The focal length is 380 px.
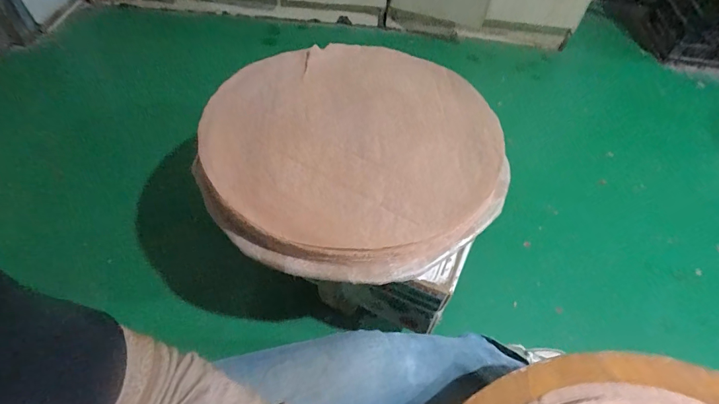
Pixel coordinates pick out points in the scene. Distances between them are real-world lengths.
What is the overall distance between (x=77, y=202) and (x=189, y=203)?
1.507 ft

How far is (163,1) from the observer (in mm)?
1285

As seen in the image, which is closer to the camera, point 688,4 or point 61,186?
point 61,186

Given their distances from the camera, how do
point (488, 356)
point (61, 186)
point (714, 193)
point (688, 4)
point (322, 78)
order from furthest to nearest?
1. point (688, 4)
2. point (61, 186)
3. point (714, 193)
4. point (322, 78)
5. point (488, 356)

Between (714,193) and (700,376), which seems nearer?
(700,376)

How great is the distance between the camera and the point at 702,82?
133.5 centimetres

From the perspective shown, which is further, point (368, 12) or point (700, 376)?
point (368, 12)

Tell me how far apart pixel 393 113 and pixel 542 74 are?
0.89 m

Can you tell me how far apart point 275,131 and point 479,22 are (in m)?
1.05

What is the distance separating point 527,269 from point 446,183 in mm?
413

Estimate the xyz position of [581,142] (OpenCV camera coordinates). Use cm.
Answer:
(69.5, -18.5, 120.7)

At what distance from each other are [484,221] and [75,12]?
4.555 feet

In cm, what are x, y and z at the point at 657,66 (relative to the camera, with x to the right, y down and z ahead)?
(111.2, -50.6, 143.4)

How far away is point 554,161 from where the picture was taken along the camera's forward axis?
116.1 centimetres

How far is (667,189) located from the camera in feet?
3.60

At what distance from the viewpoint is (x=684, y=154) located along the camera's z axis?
1.15 m

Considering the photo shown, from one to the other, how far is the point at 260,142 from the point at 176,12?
0.98m

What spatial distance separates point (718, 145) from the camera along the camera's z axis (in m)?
1.14

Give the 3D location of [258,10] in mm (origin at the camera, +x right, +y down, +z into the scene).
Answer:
(-368, -698, 1404)

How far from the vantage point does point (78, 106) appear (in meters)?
1.24

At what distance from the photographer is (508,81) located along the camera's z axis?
53.97 inches

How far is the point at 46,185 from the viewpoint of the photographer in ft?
3.87

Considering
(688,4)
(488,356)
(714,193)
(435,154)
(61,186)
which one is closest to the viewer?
(488,356)
